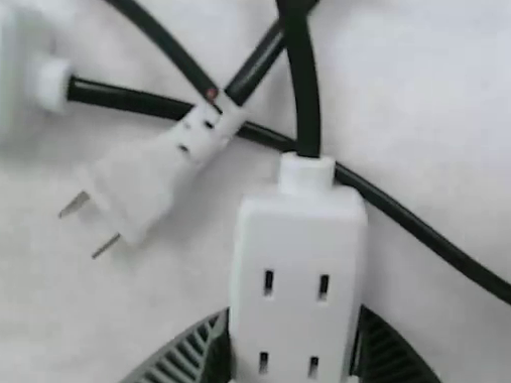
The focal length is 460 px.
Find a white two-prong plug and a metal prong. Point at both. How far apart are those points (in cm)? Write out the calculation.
White two-prong plug: at (135, 185), depth ~ 10.3 cm
Metal prong: at (113, 241), depth ~ 11.3 cm
Difference in the image plane ~ 1.5 cm
Depth difference = 11.3 - 10.3 = 1.0 cm
Total distance = sqrt(difference in the image plane**2 + depth difference**2) = sqrt(1.5**2 + 1.0**2) = 1.8 cm
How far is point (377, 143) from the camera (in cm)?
10.2
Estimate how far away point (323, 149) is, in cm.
10.3
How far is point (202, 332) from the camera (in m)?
0.12
